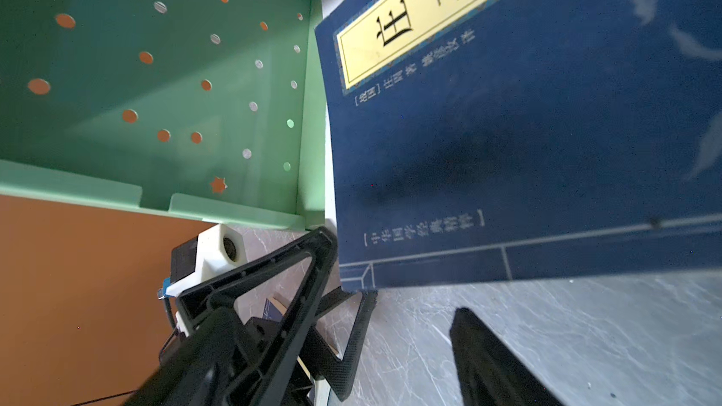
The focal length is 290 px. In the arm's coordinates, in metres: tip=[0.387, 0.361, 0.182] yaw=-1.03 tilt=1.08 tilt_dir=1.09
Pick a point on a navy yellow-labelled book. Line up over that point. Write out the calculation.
Navy yellow-labelled book: pixel (518, 132)
Going straight down, the gripper lands at: (505, 305)
Gap right in the image ~ 0.058 m
Gap up in the image ~ 0.052 m
Image right, in the arm's axes = (cos(yaw), sin(yaw)) = (cos(-1.03), sin(-1.03)) = (0.515, -0.857)
Image up, in the arm's axes = (-sin(yaw), cos(yaw)) = (0.857, 0.515)
Move = gap right * image right + gap up * image up = 0.058 * (0.515, -0.857) + 0.052 * (0.857, 0.515) = (0.074, -0.023) m
Target = tip + move = (0.387, 0.361) + (0.074, -0.023) = (0.461, 0.338) m
Length of the move = sqrt(0.074**2 + (-0.023)**2) = 0.077 m
Lined up before the move (within 0.02 m)? 0.077 >= 0.02, so no
